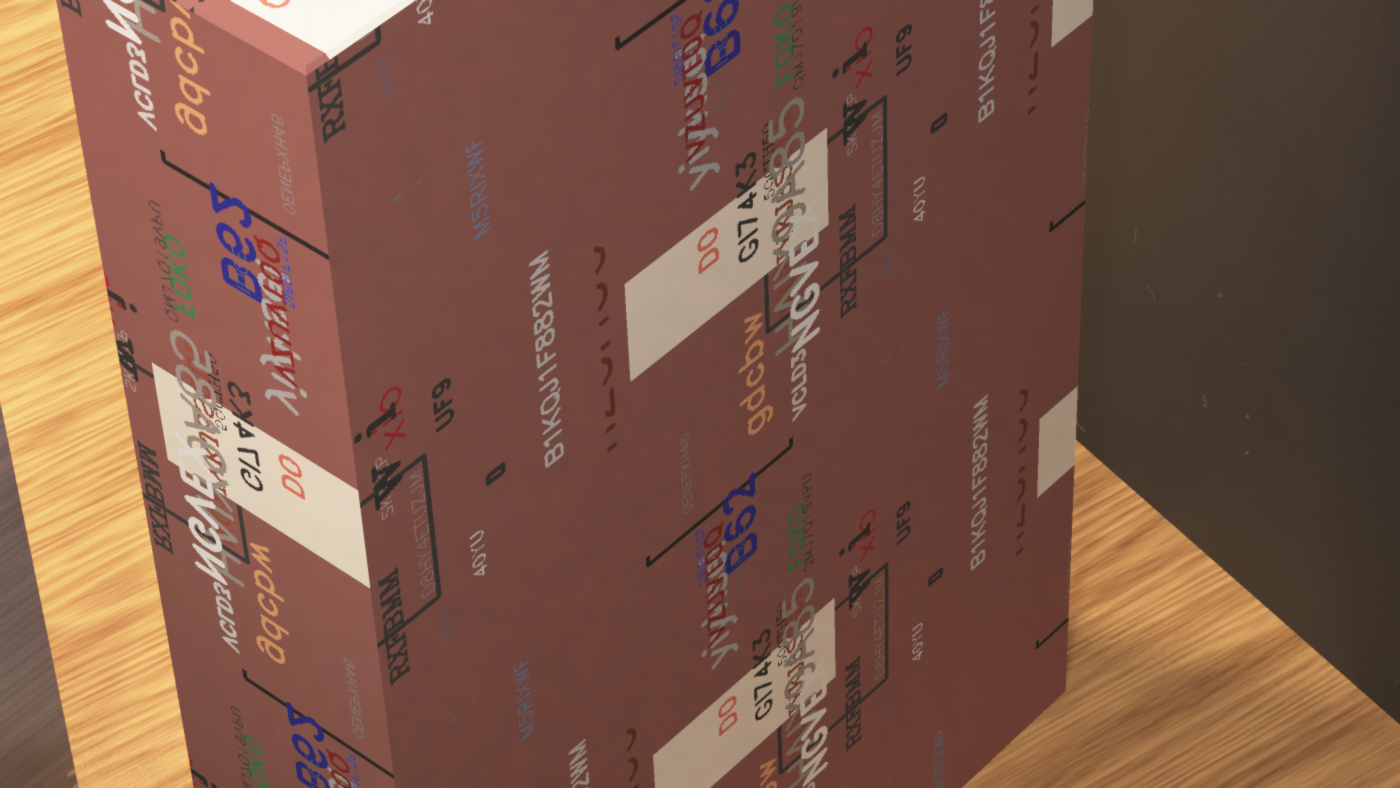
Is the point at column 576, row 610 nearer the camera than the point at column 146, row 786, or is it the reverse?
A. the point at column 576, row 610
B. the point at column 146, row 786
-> A
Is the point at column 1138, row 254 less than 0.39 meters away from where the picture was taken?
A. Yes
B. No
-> B
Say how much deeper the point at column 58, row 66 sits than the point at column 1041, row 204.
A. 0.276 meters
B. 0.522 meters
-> A
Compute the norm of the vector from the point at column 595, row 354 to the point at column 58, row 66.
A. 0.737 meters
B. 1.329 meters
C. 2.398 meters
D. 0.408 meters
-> D
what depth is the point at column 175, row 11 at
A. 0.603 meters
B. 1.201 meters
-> A
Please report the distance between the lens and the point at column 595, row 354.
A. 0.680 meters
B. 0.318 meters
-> A
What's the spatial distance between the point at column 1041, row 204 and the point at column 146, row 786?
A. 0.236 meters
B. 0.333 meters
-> A
